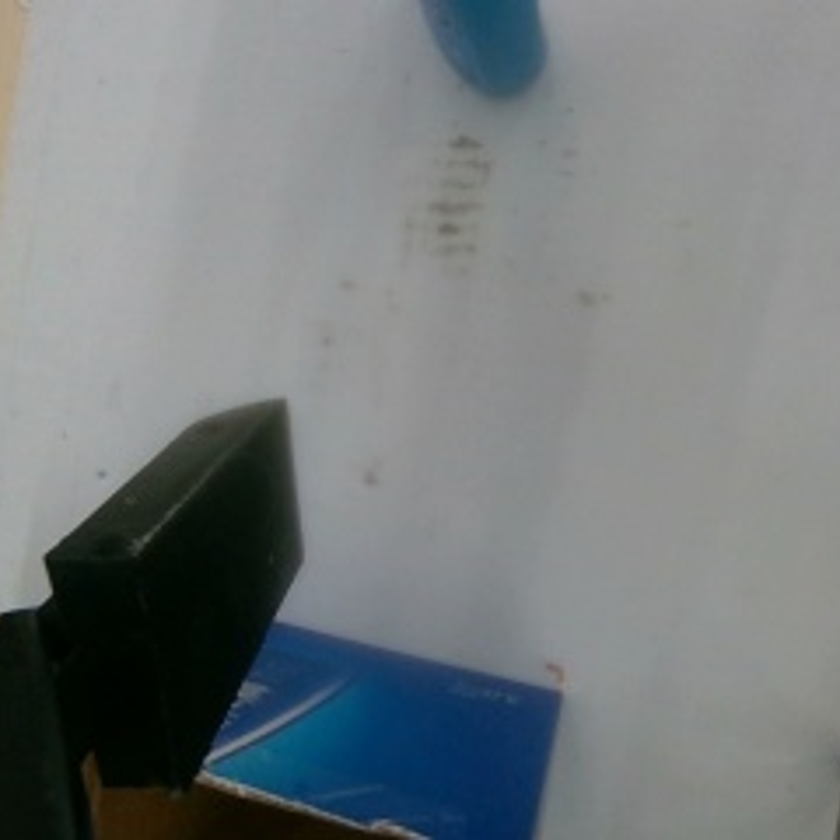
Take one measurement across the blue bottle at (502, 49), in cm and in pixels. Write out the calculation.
Real span ~ 4.9 cm
Edge pixels: (442, 49), (544, 49)
Span in pixels = 544 - 442 = 102 px
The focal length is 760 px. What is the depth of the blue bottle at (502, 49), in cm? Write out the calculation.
Depth = focal length * real span / span in pixels = 760 * 4.9 / 102 = 36.5 cm
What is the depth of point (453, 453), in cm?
39.3
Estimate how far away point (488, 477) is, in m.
0.390
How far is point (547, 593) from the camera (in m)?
0.385
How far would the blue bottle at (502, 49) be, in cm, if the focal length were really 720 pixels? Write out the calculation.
Depth = focal length * real span / span in pixels = 720 * 4.9 / 102 = 34.6 cm
